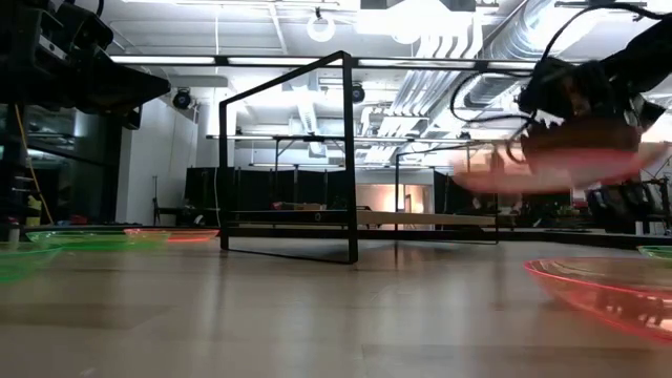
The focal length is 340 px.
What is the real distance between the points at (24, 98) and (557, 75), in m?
0.567
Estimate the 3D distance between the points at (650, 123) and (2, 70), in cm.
74.7
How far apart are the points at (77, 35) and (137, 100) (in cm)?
9.0
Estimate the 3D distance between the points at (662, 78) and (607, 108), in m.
0.093
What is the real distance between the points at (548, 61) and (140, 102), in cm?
52.5
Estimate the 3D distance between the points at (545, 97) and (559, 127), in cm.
5.4
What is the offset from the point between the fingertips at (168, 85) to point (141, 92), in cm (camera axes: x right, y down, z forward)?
-2.5, 1.2, -1.2
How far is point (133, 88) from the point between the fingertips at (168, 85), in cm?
3.5
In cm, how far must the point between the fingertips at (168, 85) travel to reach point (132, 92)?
3.8
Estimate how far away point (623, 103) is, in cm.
38.4
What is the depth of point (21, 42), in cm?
29.6
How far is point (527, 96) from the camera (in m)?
0.463
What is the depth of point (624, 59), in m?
0.399
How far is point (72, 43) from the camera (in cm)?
37.6
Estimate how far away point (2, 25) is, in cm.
36.6
